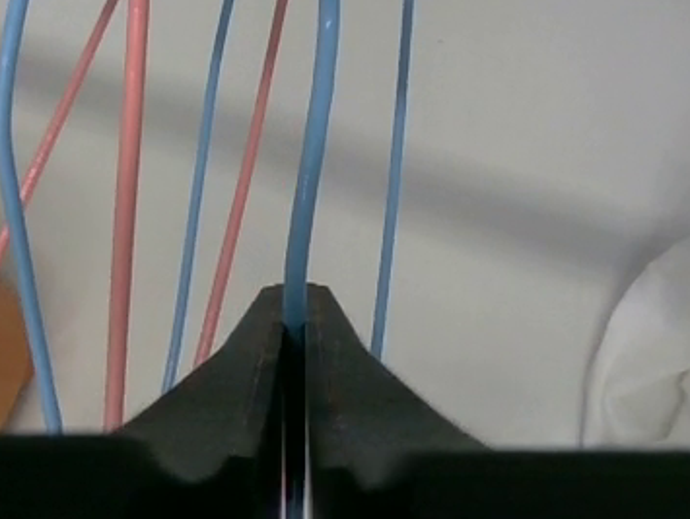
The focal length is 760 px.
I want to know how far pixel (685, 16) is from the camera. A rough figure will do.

Around 0.57m

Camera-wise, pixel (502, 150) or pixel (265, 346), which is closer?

Pixel (265, 346)

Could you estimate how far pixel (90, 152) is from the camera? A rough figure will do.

Around 0.58m

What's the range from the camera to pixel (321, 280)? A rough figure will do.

Around 0.54m

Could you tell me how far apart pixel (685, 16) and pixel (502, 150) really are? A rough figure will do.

Around 0.17m

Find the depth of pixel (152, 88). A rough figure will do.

Around 0.59m

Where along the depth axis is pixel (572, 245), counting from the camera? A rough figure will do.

Around 0.53m

